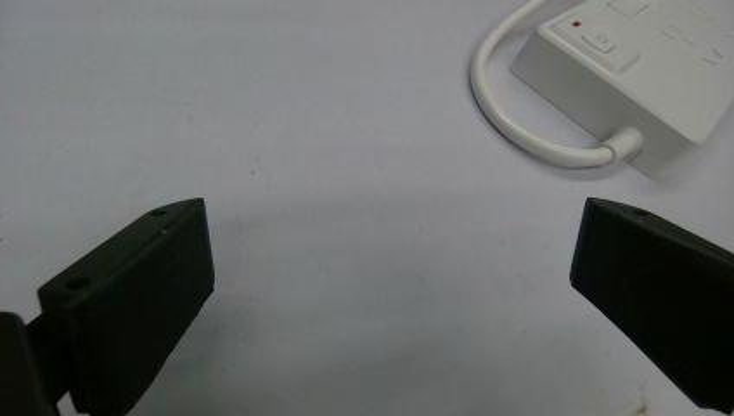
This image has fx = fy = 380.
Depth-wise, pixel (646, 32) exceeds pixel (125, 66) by 46 mm.
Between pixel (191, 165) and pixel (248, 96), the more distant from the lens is pixel (248, 96).
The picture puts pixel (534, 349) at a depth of 118 mm.
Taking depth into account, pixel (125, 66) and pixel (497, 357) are 171 mm apart.
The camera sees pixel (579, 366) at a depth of 118 mm.
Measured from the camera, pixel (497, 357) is 114 mm away.
